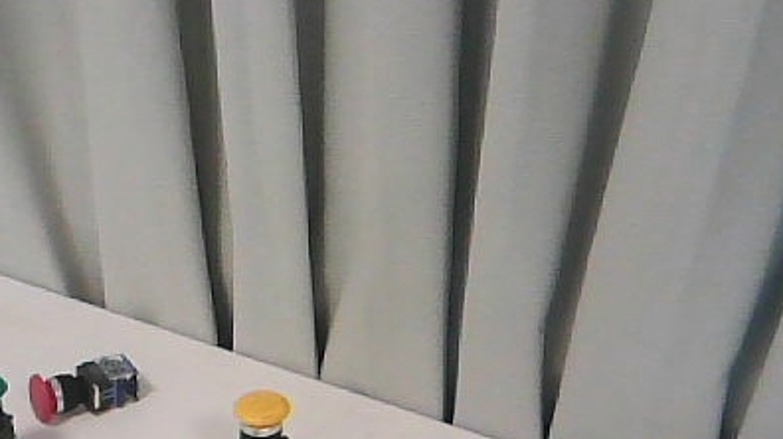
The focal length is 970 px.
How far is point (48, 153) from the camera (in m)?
0.872
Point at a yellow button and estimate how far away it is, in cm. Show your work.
Position in the image: (263, 410)
Opposite edges: (236, 409), (289, 409)
Span in the image = 289 - 236 = 53 px
Physical span ≈ 3.6 cm
Depth = focal length × physical span / span in the image = 970 × 3.6 / 53 = 65.9 cm
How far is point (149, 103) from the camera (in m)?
0.758
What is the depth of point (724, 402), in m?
0.673
